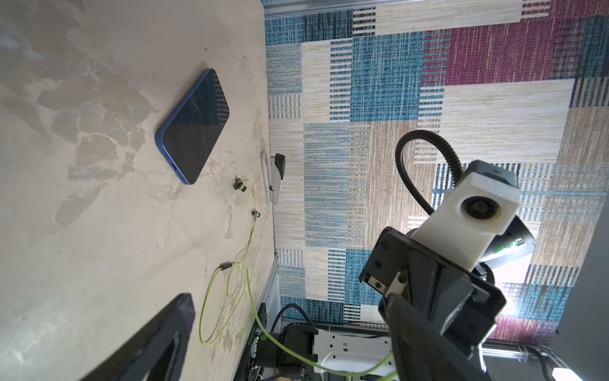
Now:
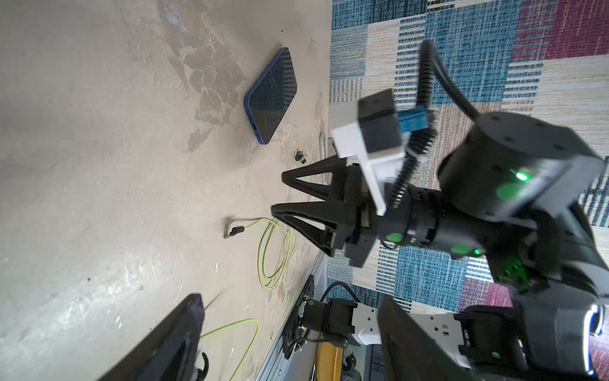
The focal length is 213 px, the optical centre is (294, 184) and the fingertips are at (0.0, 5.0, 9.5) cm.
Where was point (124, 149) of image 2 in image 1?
out of view
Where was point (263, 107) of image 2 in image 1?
[185, 139]
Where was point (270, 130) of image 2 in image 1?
[198, 165]
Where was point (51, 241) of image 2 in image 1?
out of view
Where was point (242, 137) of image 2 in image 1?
[157, 183]
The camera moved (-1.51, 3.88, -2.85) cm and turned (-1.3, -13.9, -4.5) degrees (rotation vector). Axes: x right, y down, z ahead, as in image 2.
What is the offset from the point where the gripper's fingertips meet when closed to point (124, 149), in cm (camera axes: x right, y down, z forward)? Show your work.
Same point in image 1: out of view, so can't triangulate
Depth by eye: about 14.0 cm
Right of the camera = (x - centre x) * depth / focal length = (124 - 294) * 14.0 / 213 = -11.2 cm
Down from the camera = (y - centre y) * depth / focal length = (149 - 184) * 14.0 / 213 = -2.3 cm
From the fingertips = (right, down, depth) - fingertips = (-11.2, -2.3, 14.0) - (0.0, 5.0, 9.5) = (-11.2, -7.3, 4.5) cm
Between the fingers? no
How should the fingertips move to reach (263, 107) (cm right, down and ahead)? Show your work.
Same point in image 1: (185, 139)
Lens distortion: small, but non-square pixels can throw off triangulation
Depth by eye: about 27.7 cm
Right of the camera: about -4.1 cm
Down from the camera: about -9.4 cm
From the fingertips = (right, down, depth) - fingertips = (-4.1, -9.4, 27.7) - (0.0, 5.0, 9.5) = (-4.1, -14.4, 18.2) cm
Between the fingers? no
